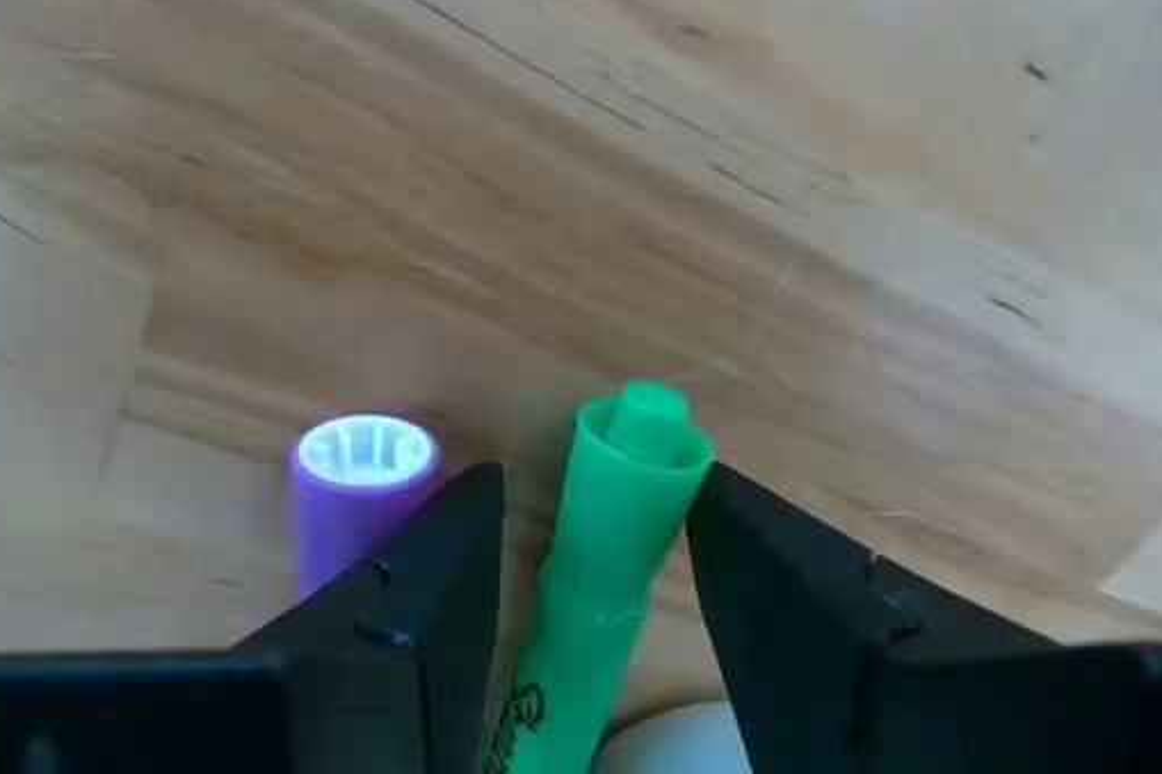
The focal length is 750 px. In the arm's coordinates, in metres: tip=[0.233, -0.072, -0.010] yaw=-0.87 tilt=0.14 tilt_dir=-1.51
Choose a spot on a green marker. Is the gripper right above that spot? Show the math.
Green marker: at (615, 551)
Where the gripper would land: (603, 492)
Gap right in the picture ~ 0.000 m
Gap up in the picture ~ -0.001 m
Picture right, in the arm's axes = (cos(yaw), sin(yaw)) = (cos(-0.87), sin(-0.87)) = (0.645, -0.764)
Picture up, in the arm's axes = (-sin(yaw), cos(yaw)) = (0.764, 0.645)
Move = gap right * picture right + gap up * picture up = 0.000 * (0.645, -0.764) + (-0.001) * (0.764, 0.645) = (-0.001, -0.001) m
Target = tip + move = (0.233, -0.072) + (-0.001, -0.001) = (0.232, -0.073) m
Length of the move = sqrt((-0.001)**2 + (-0.001)**2) = 0.001 m
Lined up (within 0.02 m)? 0.001 < 0.02, so yes
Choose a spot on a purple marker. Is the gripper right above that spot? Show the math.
Purple marker: at (357, 482)
Where the gripper would land: (603, 492)
Gap right in the picture ~ -0.033 m
Gap up in the picture ~ 0.010 m
Picture right, in the arm's axes = (cos(yaw), sin(yaw)) = (cos(-0.87), sin(-0.87)) = (0.645, -0.764)
Picture up, in the arm's axes = (-sin(yaw), cos(yaw)) = (0.764, 0.645)
Move = gap right * picture right + gap up * picture up = -0.033 * (0.645, -0.764) + 0.010 * (0.764, 0.645) = (-0.014, 0.032) m
Target = tip + move = (0.233, -0.072) + (-0.014, 0.032) = (0.219, -0.040) m
Length of the move = sqrt((-0.014)**2 + 0.032**2) = 0.035 m
Lined up (within 0.02 m)? 0.035 >= 0.02, so no
